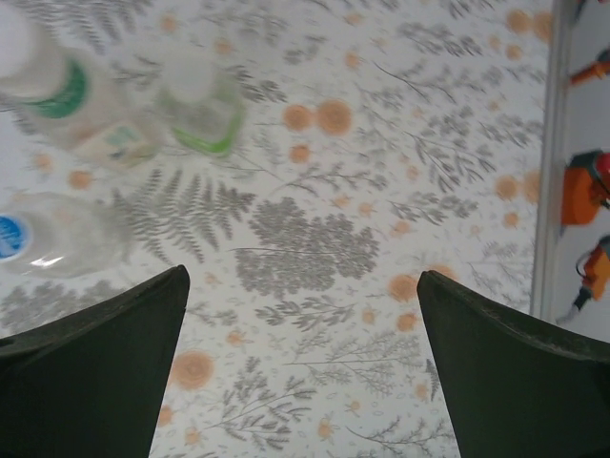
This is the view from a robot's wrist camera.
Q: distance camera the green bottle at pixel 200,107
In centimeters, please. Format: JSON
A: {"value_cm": 25.4}
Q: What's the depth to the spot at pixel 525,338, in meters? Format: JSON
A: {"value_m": 0.080}
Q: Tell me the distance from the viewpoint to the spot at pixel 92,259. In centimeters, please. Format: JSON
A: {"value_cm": 34.1}
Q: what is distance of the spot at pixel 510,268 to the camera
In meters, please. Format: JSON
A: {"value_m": 0.442}
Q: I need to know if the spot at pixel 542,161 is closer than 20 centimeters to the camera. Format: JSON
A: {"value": false}
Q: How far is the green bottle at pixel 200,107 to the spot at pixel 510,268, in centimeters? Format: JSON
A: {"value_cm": 38.8}
